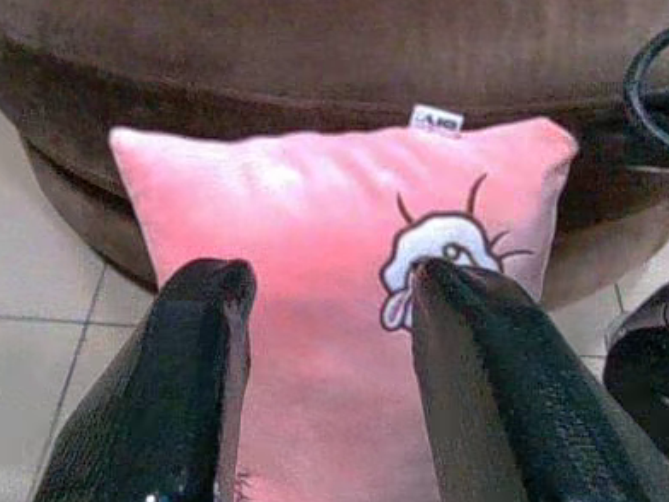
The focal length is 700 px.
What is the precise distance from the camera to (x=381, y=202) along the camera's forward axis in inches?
15.54

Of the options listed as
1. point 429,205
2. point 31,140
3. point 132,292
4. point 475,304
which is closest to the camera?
point 475,304

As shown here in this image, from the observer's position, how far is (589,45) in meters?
0.439

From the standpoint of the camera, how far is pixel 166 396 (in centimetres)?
6.4

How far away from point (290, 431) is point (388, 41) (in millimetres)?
250

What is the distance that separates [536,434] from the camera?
0.209 ft

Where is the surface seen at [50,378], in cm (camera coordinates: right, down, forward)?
(-28.8, 13.0, 69.0)

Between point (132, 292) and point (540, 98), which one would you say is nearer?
point (540, 98)

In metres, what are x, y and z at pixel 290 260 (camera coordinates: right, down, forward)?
(-0.025, 0.005, 0.395)

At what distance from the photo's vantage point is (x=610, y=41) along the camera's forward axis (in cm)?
44.1

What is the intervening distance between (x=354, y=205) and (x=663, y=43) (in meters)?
0.172

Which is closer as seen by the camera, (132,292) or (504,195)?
(504,195)

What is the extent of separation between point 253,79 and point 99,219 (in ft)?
1.050

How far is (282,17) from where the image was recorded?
1.436ft

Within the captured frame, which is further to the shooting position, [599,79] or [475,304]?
[599,79]

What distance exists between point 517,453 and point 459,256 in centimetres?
33.7

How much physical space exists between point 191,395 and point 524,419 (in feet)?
0.100

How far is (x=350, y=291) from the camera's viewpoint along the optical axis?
396 mm

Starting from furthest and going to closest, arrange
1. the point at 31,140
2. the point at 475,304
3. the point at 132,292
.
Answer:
the point at 132,292 > the point at 31,140 > the point at 475,304

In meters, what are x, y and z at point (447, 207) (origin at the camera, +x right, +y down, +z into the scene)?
(0.063, -0.024, 0.395)

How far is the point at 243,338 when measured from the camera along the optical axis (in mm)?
90

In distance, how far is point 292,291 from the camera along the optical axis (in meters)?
0.399

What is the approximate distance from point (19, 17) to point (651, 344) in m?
0.461
